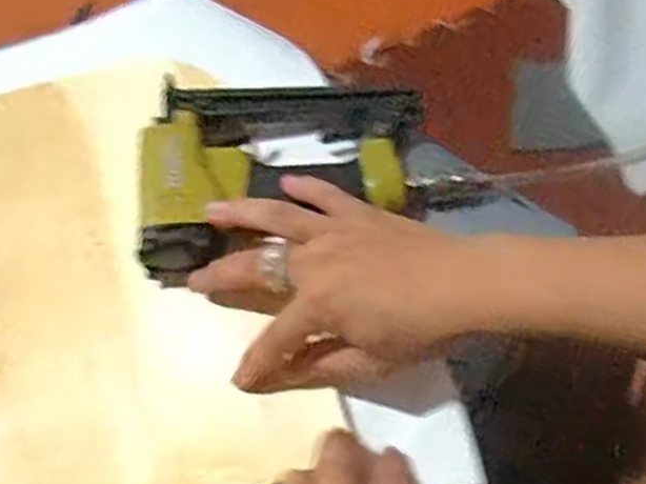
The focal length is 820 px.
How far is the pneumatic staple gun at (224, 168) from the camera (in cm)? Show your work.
Opposite edges: (139, 187), (408, 187)
True span ≈ 17.3 cm
Span in pixels = 408 − 139 = 269 px
Distance from the camera = focal length × true span / span in pixels = 820 × 17.3 / 269 = 52.7 cm
